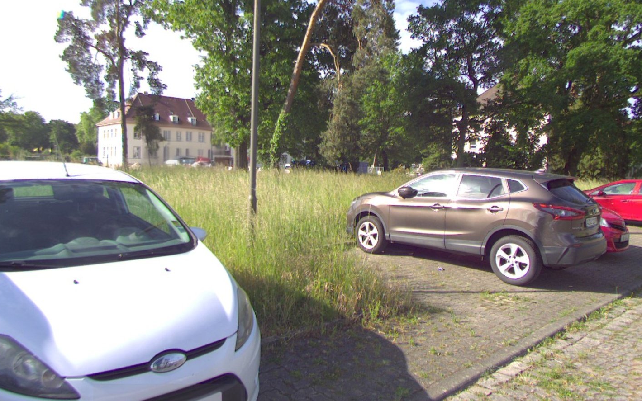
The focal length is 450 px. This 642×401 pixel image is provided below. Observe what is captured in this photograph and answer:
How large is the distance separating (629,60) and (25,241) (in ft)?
142

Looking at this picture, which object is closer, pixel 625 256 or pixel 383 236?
pixel 383 236

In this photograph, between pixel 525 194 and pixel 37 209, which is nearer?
pixel 37 209

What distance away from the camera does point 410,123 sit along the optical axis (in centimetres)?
4190

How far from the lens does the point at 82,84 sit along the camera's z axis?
1635 inches

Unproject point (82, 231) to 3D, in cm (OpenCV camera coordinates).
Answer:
(-203, 25, 378)

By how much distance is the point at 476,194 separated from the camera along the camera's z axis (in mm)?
6998

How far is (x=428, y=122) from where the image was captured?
37666mm

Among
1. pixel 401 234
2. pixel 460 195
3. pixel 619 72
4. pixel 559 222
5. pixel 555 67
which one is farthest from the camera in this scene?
pixel 555 67

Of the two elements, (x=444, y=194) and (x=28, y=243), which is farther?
(x=444, y=194)

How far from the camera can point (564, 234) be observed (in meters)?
6.15

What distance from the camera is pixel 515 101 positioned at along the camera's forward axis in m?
35.8

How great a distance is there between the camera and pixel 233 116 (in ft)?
105

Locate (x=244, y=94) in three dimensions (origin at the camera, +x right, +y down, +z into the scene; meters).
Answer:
(-5.30, -7.12, 30.91)

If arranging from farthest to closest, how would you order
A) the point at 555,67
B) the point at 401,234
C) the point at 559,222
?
the point at 555,67
the point at 401,234
the point at 559,222

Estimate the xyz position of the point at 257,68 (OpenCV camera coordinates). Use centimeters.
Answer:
(-77, -154, 533)

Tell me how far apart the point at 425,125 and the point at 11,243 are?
35.8 m

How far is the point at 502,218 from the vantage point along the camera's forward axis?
648 centimetres

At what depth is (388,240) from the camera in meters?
8.68

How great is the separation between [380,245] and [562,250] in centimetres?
301

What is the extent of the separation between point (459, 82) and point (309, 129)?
11.6m

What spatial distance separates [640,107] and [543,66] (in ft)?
31.1

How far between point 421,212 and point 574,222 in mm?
2201
